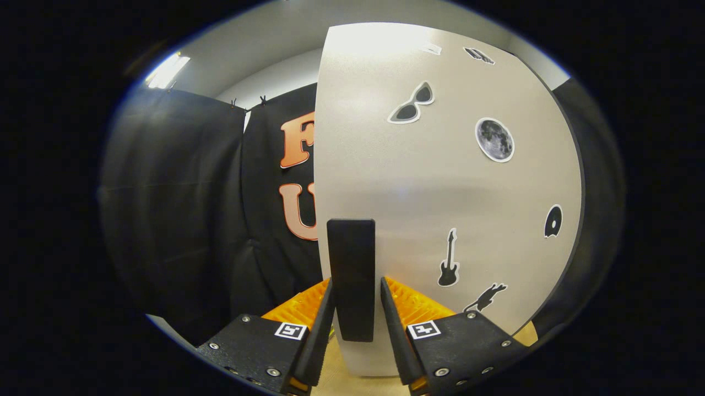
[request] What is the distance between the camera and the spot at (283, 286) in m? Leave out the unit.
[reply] 0.978
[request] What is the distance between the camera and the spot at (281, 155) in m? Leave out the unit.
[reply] 1.056
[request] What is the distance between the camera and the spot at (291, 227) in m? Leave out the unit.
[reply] 1.050
